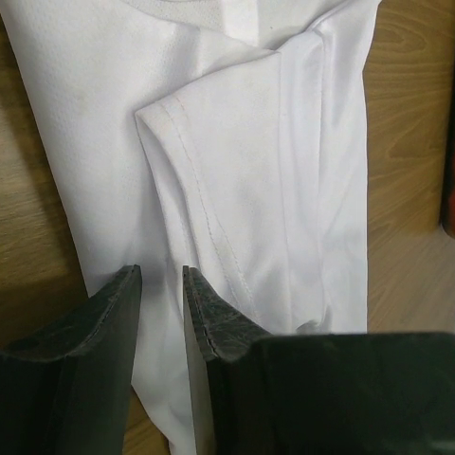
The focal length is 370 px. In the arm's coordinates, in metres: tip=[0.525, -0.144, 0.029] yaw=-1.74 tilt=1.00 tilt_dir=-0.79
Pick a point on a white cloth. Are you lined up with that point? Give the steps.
White cloth: pixel (206, 149)
Going straight down, the gripper lands at: (146, 269)
Error right in the image ≈ 0.029 m
Error up in the image ≈ 0.051 m
Image right, in the arm's axes = (cos(yaw), sin(yaw)) = (cos(-1.74), sin(-1.74)) = (-0.168, -0.986)
Image up, in the arm's axes = (-sin(yaw), cos(yaw)) = (0.986, -0.168)
Move = error right × image right + error up × image up = 0.029 × (-0.168, -0.986) + 0.051 × (0.986, -0.168) = (0.045, -0.037) m
Target = tip + move = (0.525, -0.144) + (0.045, -0.037) = (0.570, -0.181) m
Distance to move = √(0.045² + (-0.037)²) = 0.058 m
Lined up (within 0.02 m)? 0.058 ≥ 0.02, so no
